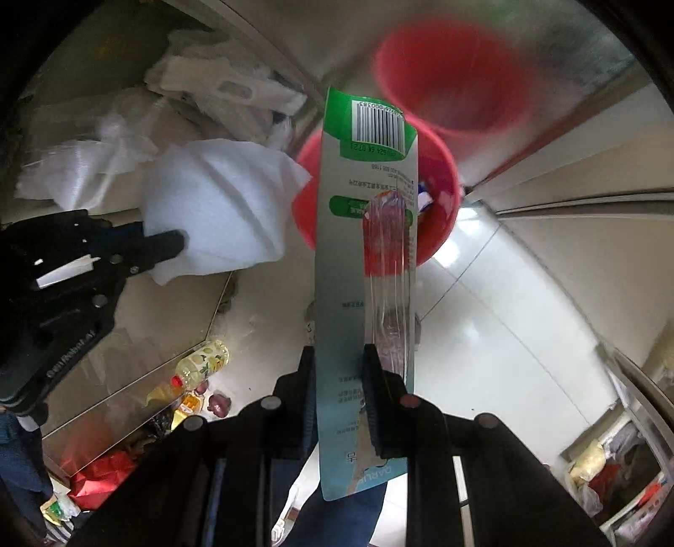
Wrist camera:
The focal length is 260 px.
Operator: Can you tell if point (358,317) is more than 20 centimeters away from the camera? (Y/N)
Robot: N.
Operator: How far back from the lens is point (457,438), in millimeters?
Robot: The camera is 64 millimeters from point (457,438).
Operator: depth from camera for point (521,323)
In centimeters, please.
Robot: Around 49.9 centimeters.
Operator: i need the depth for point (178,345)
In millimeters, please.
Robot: Roughly 526 millimeters from the viewpoint.
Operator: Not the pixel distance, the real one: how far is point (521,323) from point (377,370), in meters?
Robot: About 0.581 meters.
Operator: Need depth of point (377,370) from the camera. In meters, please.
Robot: 0.099 meters or so.
